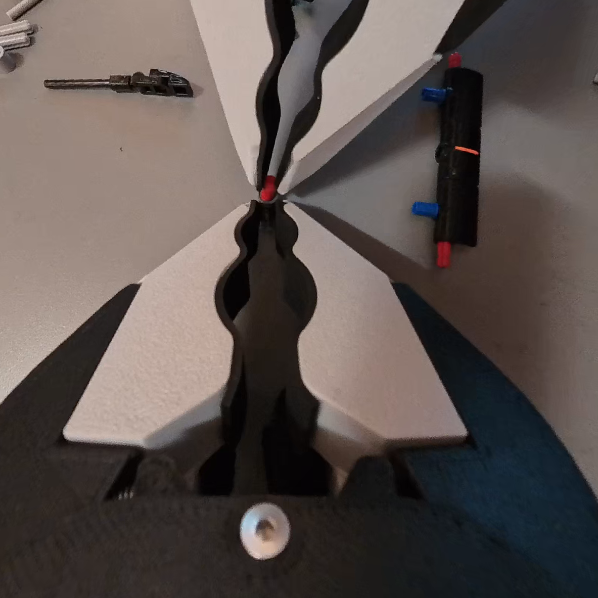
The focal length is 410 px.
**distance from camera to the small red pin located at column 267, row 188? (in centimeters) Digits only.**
13.6

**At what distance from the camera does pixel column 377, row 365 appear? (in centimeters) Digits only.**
7.9

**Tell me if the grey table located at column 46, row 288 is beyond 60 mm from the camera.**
yes

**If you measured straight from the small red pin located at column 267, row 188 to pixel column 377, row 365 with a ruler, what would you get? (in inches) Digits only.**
3.2

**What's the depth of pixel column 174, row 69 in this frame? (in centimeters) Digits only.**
15.3

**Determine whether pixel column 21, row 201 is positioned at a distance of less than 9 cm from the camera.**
no

